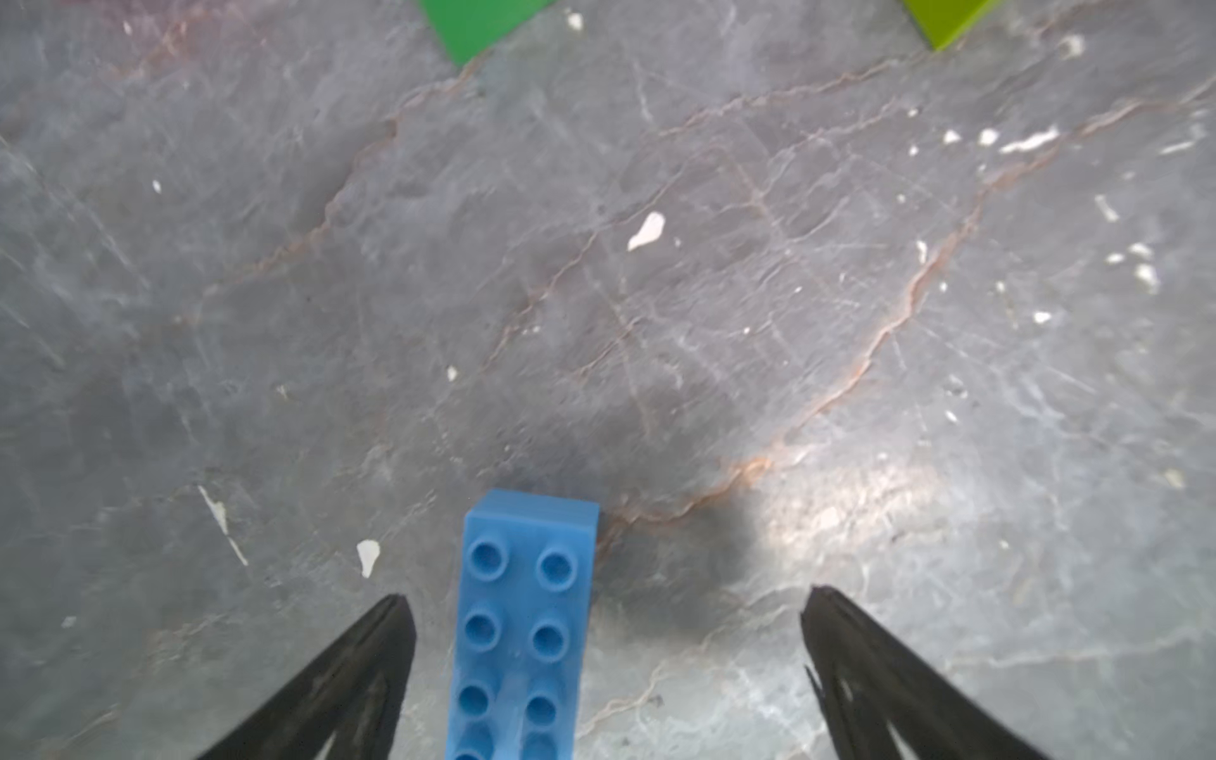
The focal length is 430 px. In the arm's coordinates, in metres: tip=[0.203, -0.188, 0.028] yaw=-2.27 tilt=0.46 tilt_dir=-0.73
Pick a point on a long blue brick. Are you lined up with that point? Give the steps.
Long blue brick: pixel (520, 626)
Going straight down, the gripper lands at: (603, 572)
Offset right in the image ~ -0.020 m
Offset up in the image ~ -0.003 m
Image right, in the arm's axes = (cos(yaw), sin(yaw)) = (cos(-2.27), sin(-2.27)) = (-0.644, -0.765)
Image up, in the arm's axes = (-sin(yaw), cos(yaw)) = (0.765, -0.644)
Move = offset right * image right + offset up * image up = -0.020 * (-0.644, -0.765) + (-0.003) * (0.765, -0.644) = (0.011, 0.017) m
Goal = tip + move = (0.203, -0.188) + (0.011, 0.017) = (0.214, -0.171) m
Length of the move = sqrt(0.011**2 + 0.017**2) = 0.02025 m
Lined up (within 0.02 m)? 0.02025 >= 0.02, so no
